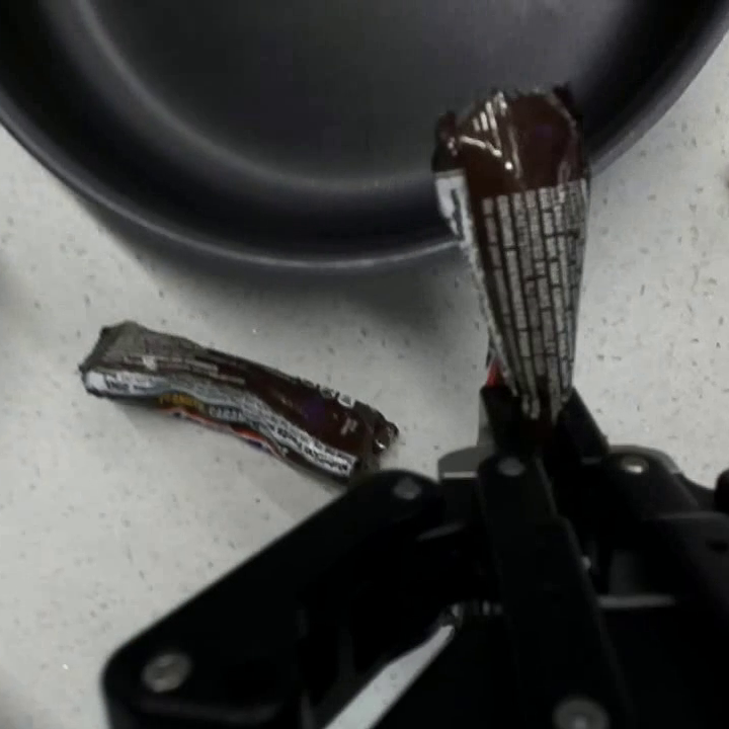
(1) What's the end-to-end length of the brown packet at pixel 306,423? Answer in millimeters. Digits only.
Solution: 121
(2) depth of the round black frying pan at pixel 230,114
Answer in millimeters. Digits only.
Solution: 285
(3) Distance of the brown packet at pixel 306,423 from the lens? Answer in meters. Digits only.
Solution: 0.288
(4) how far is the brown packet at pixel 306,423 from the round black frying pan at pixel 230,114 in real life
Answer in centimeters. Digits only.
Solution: 12.3
